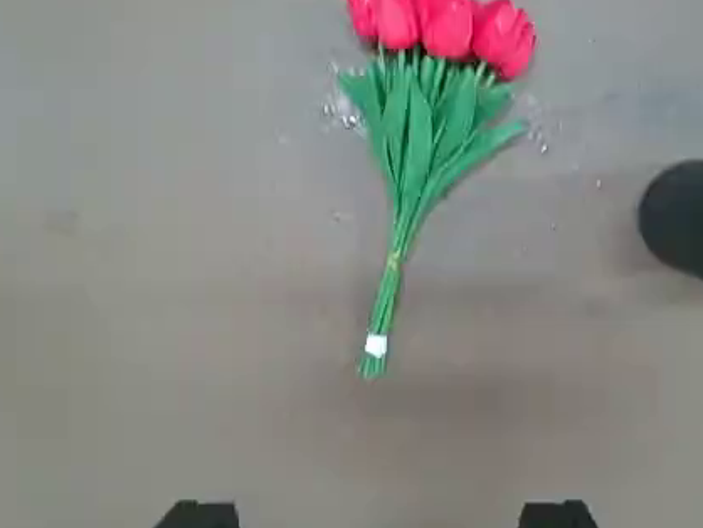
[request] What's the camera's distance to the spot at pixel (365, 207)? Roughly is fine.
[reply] About 590mm
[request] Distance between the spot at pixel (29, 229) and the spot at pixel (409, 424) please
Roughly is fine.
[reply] About 395mm
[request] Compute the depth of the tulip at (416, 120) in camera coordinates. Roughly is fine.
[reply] About 551mm
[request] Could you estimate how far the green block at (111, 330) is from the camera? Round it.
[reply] Not visible
